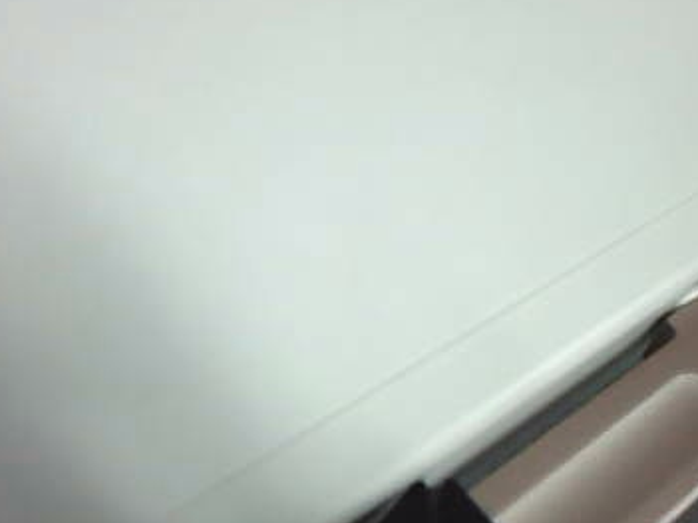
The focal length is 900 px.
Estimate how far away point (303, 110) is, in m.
0.15
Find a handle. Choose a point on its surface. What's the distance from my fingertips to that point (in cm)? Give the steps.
Where the fingertips would meet: at (443, 506), depth ≈ 12.3 cm
Handle: at (661, 448), depth ≈ 14.4 cm
Forward = object depth − fingertip depth = 14.4 − 12.3 = 2.1 cm
Right of the fingertips ≈ 3.5 cm
Down from the fingertips ≈ -0.4 cm
Distance = √(forward² + right² + down²) = √(2.1² + 3.5² + (-0.4)²) = 4.1 cm
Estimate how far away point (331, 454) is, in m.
0.12
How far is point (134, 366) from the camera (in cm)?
11.9
